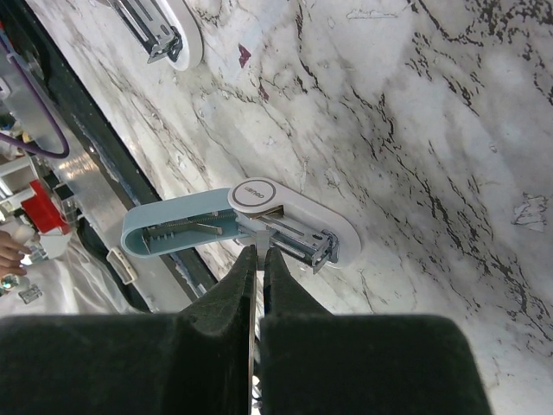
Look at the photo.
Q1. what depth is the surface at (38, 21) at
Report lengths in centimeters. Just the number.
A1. 31.5

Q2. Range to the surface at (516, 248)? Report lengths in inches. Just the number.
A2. 3.9

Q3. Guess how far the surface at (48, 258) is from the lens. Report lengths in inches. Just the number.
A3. 42.5

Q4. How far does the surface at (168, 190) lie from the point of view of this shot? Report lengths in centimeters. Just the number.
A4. 29.4

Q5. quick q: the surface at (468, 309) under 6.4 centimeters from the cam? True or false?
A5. false

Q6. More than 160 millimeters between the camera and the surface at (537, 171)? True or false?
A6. false

